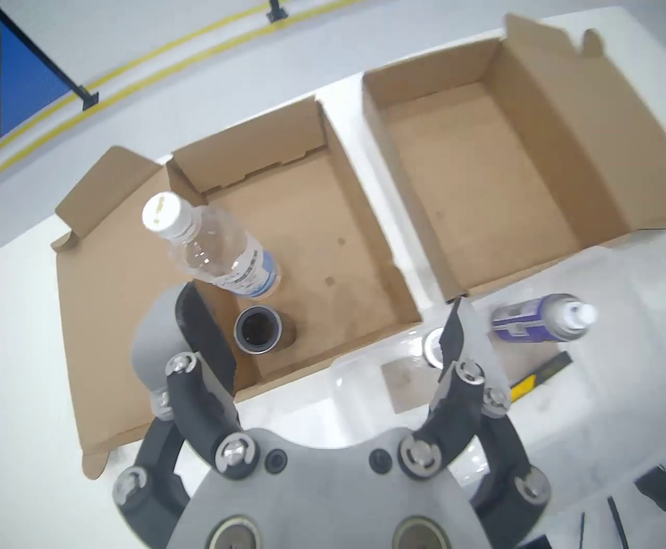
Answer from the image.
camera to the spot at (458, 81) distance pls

That's 0.366 meters.

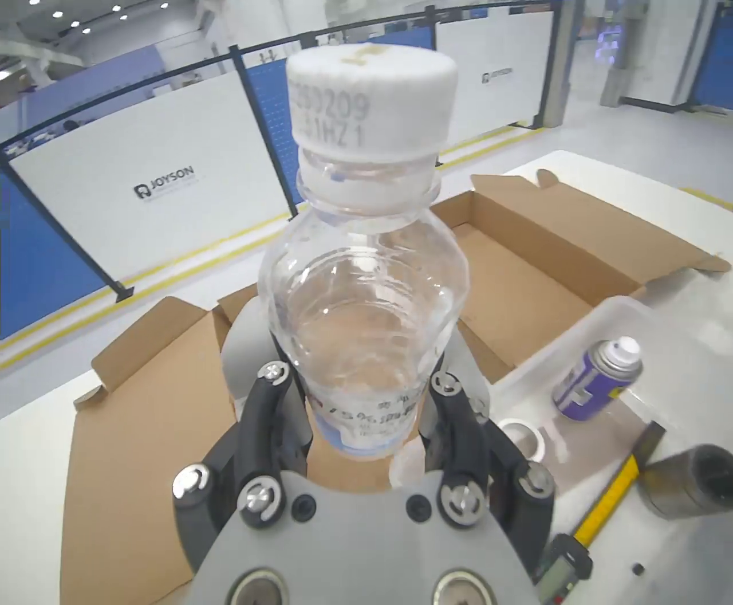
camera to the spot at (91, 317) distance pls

That's 1.948 meters.

